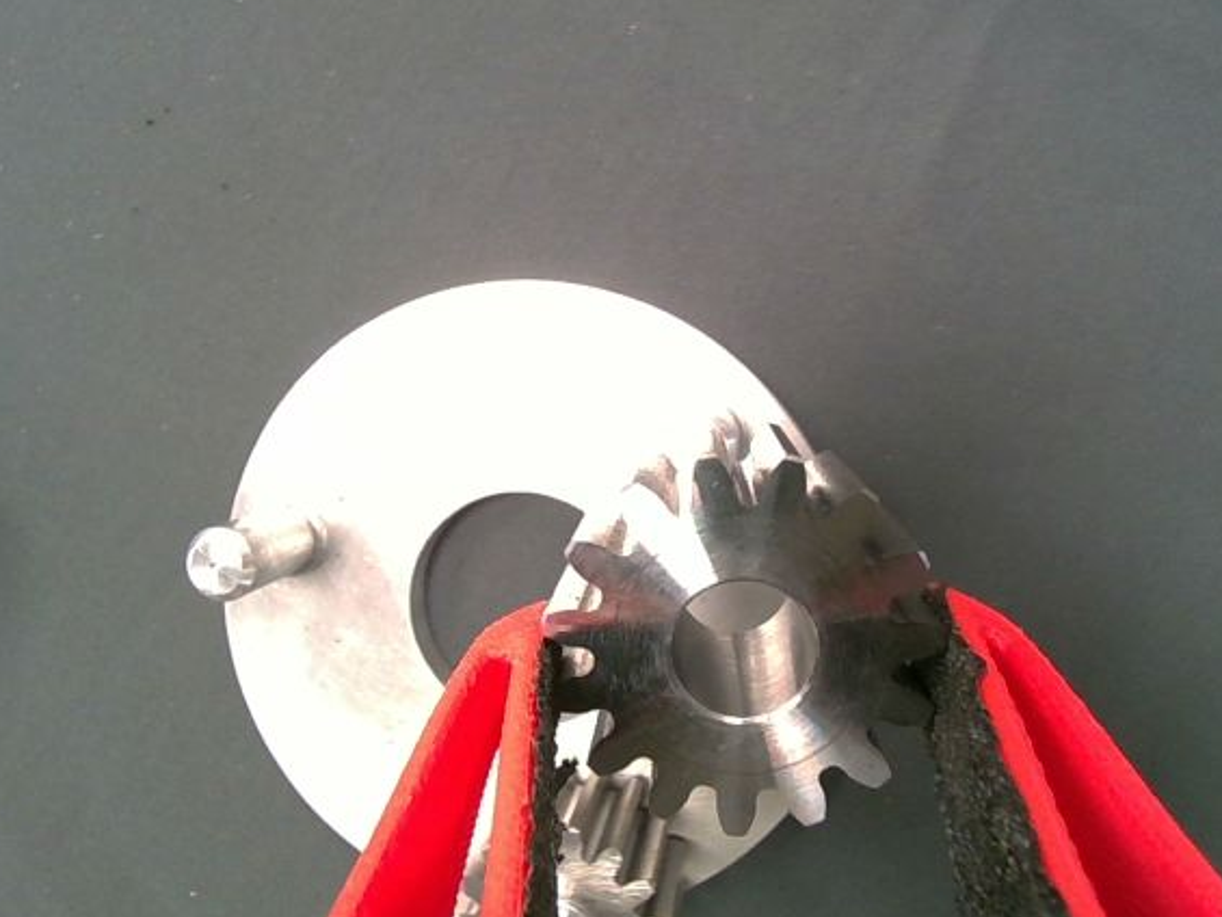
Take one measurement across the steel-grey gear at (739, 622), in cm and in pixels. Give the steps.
Real size: about 4.1 cm
Opposite edges: (694, 465), (794, 814)
Apparent size = sqrt((794 - 694)^2 + (814 - 465)^2) = 363 px
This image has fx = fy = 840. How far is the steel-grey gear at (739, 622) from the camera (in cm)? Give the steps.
Depth = focal length * real size / apparent size = 840 * 4.1 / 363 = 9.5 cm
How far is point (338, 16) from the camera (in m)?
0.17
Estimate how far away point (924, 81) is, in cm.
16.2
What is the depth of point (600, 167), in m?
0.17
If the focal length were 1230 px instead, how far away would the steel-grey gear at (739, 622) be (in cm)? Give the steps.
Depth = focal length * real size / apparent size = 1230 * 4.1 / 363 = 13.9 cm
